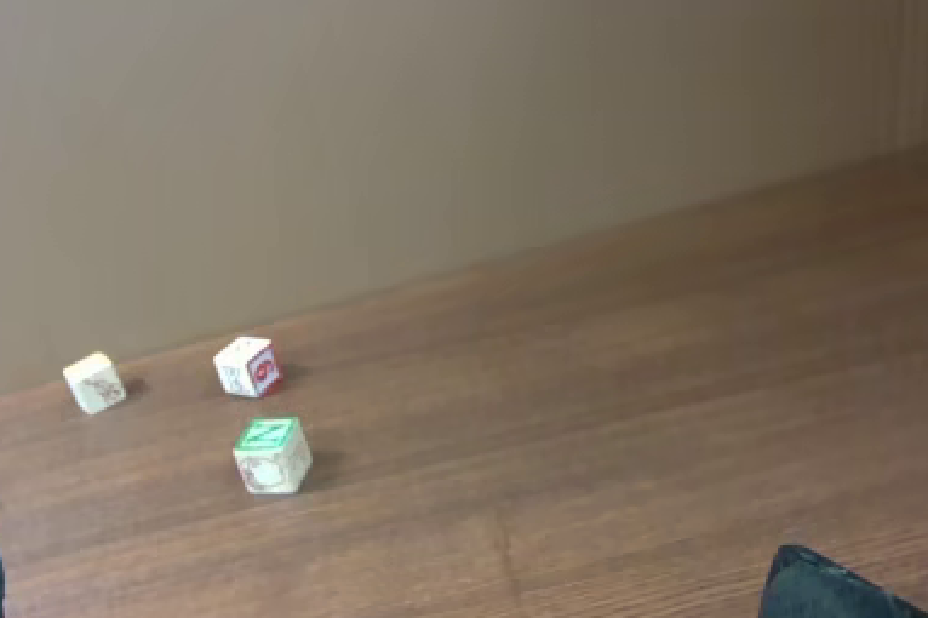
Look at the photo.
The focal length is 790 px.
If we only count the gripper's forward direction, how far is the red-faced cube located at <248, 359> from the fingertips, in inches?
15.0 inches.
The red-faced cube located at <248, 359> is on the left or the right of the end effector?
Left.
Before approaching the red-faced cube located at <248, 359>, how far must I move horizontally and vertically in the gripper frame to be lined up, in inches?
Left by 3.6 inches / down by 7.2 inches.
